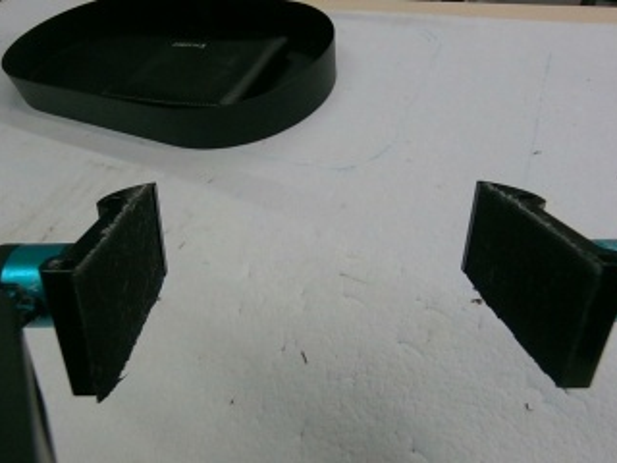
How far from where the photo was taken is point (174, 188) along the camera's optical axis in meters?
0.243

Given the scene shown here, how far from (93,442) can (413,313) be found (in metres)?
0.132

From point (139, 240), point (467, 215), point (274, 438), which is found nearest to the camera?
point (139, 240)

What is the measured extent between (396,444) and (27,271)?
0.403 ft

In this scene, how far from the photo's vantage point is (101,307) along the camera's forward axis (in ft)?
0.241

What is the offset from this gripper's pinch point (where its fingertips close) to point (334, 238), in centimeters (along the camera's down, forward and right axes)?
(-0.3, 9.1, 1.1)

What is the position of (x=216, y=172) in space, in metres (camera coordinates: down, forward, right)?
(-0.035, 0.247, -0.055)

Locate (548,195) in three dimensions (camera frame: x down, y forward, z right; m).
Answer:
(-0.017, 0.206, 0.114)

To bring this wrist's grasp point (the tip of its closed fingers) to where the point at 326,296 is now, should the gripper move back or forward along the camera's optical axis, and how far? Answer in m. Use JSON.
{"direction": "forward", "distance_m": 0.070}

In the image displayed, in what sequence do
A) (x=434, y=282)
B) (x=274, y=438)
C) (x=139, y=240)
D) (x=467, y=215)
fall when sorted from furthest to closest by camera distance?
(x=467, y=215) > (x=434, y=282) > (x=274, y=438) > (x=139, y=240)

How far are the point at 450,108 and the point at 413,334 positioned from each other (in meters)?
0.156

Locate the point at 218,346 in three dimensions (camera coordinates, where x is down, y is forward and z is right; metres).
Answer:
(0.048, 0.172, -0.037)

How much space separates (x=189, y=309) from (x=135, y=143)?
5.79 inches

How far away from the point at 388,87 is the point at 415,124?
0.046 m

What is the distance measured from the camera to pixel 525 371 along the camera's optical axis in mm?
153

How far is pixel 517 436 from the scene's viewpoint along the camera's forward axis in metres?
0.139

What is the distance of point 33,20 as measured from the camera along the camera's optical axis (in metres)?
0.483

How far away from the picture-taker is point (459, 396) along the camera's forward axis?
0.490 ft

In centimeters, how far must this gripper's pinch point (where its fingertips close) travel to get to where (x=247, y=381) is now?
7.4

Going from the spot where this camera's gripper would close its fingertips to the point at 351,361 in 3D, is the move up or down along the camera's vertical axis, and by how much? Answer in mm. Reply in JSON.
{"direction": "down", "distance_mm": 43}

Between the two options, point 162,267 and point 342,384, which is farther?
point 342,384

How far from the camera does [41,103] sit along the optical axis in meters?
0.315

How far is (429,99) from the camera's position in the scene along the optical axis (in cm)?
27.0

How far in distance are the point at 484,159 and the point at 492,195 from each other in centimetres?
14.1

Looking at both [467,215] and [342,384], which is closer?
[342,384]

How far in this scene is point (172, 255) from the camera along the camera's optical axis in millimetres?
208

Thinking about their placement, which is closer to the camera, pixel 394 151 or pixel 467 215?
pixel 467 215
